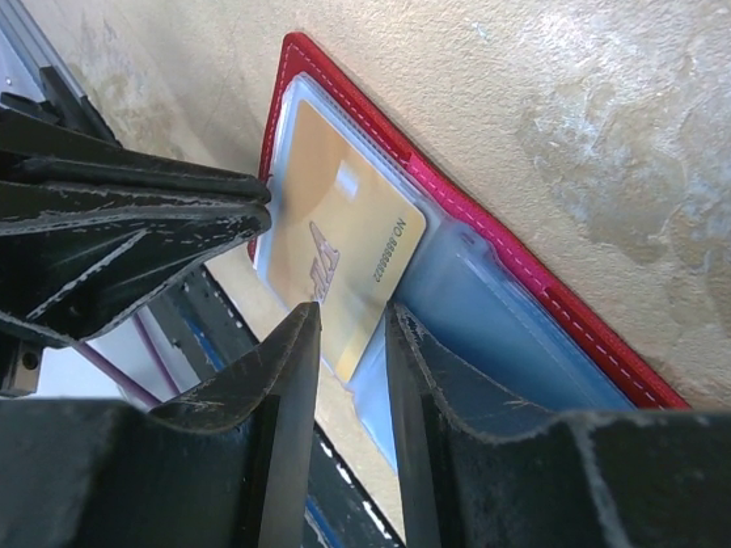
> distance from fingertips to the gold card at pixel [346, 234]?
0.023 metres
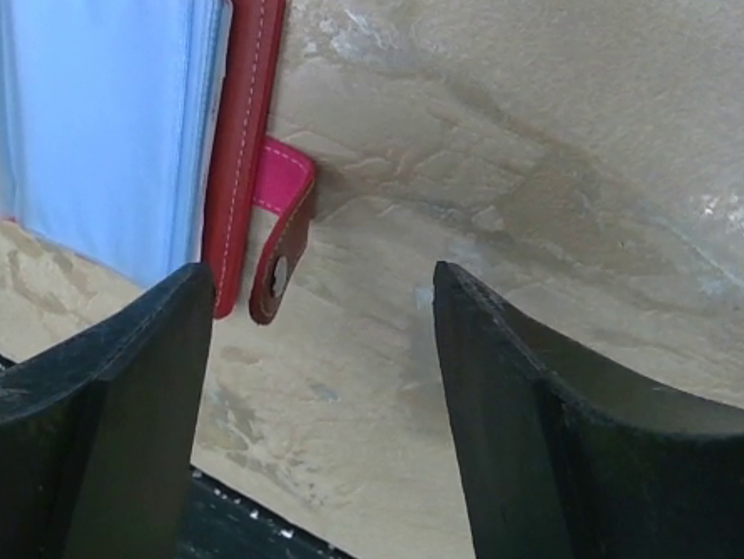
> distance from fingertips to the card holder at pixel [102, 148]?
0.078 metres
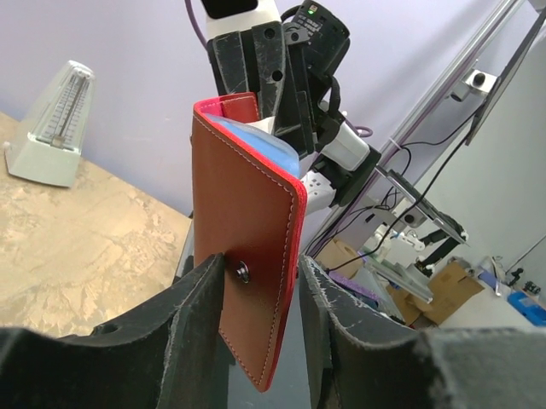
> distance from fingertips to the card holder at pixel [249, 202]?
0.036 metres
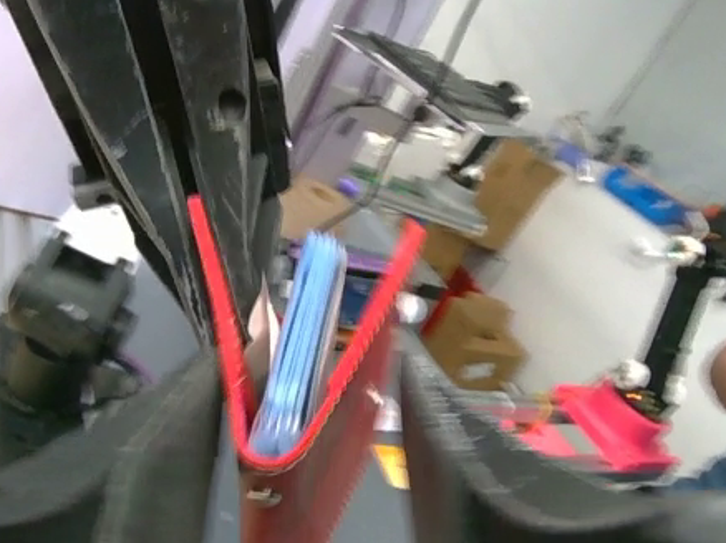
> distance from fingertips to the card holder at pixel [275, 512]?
0.033 metres
